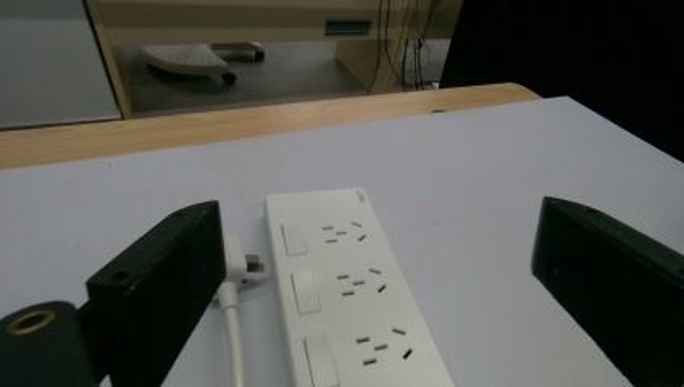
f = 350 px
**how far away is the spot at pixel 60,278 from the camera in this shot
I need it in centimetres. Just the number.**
22.9

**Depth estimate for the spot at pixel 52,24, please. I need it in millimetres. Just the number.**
1062

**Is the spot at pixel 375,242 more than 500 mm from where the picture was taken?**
no

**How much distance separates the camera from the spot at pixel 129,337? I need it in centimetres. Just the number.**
6.0

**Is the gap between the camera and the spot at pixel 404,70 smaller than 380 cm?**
yes

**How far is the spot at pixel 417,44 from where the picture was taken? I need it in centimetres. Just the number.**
174.2

